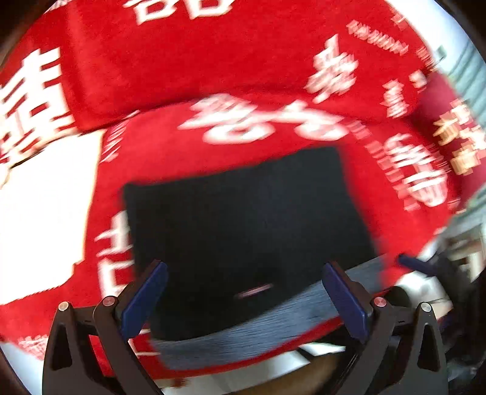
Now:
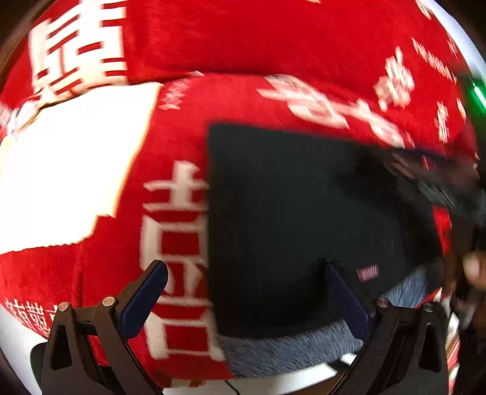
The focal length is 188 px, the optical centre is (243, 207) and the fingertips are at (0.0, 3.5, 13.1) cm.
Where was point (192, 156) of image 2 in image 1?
[125, 206]
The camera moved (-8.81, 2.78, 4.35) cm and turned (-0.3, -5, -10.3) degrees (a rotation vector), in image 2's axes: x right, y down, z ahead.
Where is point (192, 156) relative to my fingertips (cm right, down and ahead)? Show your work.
Match in image 1: (125, 206)
Lens distortion: too large to triangulate
Estimated depth ≈ 20.3 cm
Right of the camera ≈ -5.8 cm
Down from the camera ≈ -5.7 cm
From the fingertips = (right, down, depth) - fingertips = (-5.8, -5.7, 20.3) - (0.0, 3.5, 13.1) = (-5.8, -9.2, 7.2) cm
If I closed now, would that point be between the fingertips? no
